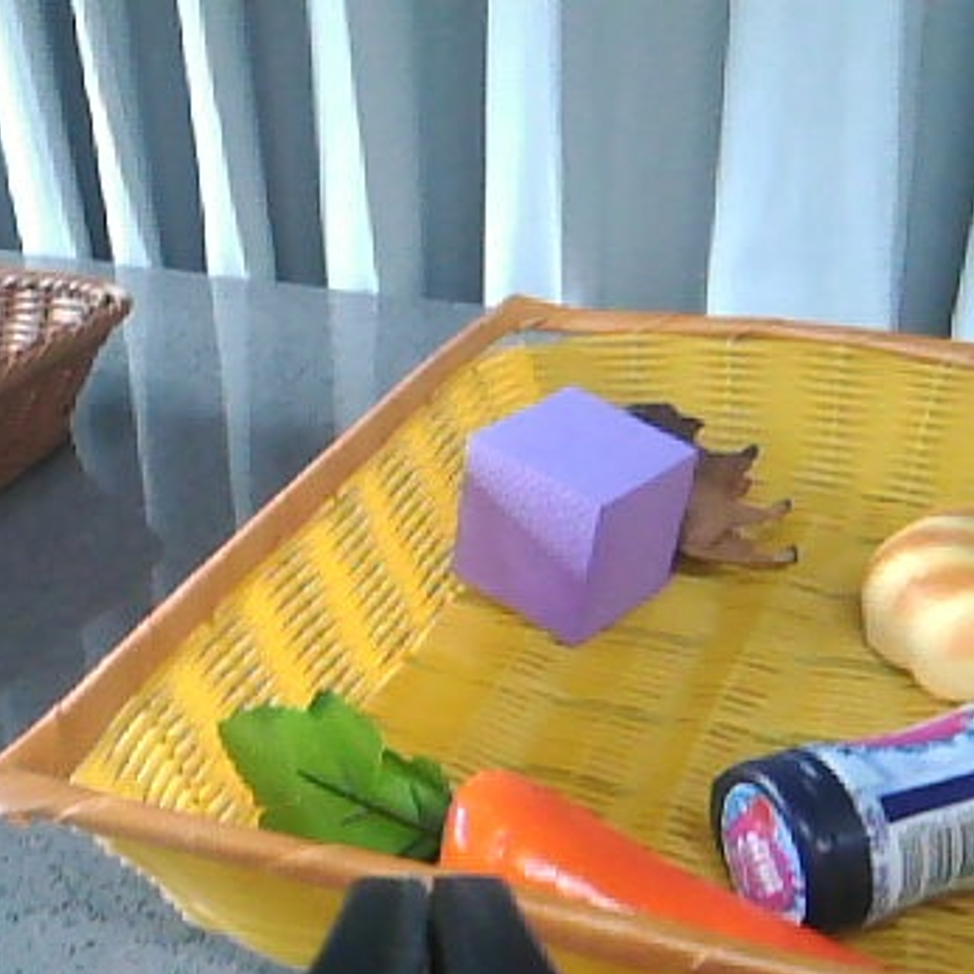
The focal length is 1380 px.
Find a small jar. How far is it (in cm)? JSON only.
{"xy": [837, 835], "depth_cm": 34.5}
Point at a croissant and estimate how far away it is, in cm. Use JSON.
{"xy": [950, 618], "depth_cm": 44.7}
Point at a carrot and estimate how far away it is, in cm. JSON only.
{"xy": [512, 829], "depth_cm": 34.4}
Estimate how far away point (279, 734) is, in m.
0.352
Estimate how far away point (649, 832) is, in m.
0.412
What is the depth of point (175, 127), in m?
0.854
